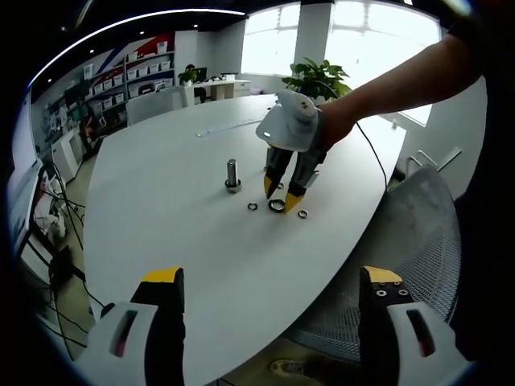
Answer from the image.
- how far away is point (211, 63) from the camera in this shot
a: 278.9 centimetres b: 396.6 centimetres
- b
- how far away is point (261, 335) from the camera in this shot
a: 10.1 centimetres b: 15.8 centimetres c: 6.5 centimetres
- b
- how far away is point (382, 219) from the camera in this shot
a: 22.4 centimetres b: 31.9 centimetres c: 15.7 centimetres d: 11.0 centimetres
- b
